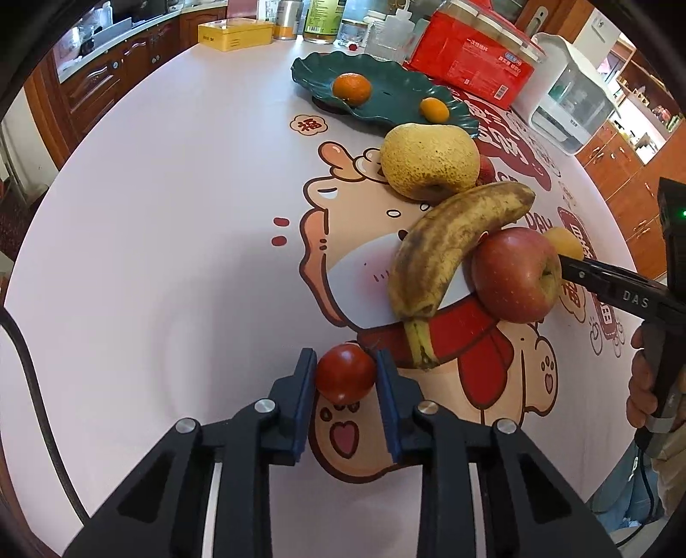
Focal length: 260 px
### Which direction, right or left, is a sideways-moving arm going if it passes over the red apple near x=515, y=275 before the small red tomato near x=345, y=374?
left

### Is the red apple near x=515, y=275's pixel column index in the image lower than the small red tomato near x=345, y=374's?
no

